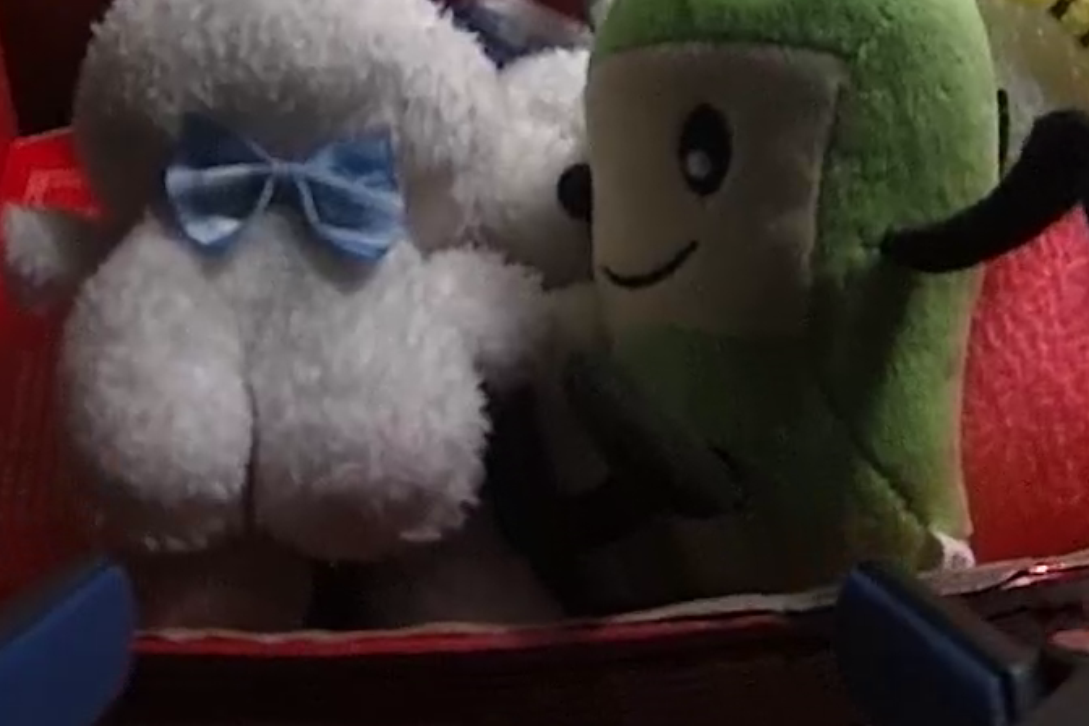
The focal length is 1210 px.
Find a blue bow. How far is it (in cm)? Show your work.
Pixel: (221, 179)
Edges: (163, 179), (402, 201)
Size in pixels = sqrt((402 - 163)**2 + (201 - 179)**2) = 240 px
Physical size ~ 4.0 cm
Distance = focal length * physical size / size in pixels = 1210 * 4.0 / 240 = 20.2 cm
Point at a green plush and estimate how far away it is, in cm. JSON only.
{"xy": [788, 83], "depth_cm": 17.7}
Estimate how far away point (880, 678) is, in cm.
12.1
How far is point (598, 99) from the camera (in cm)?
20.4
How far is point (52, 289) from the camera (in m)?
0.20
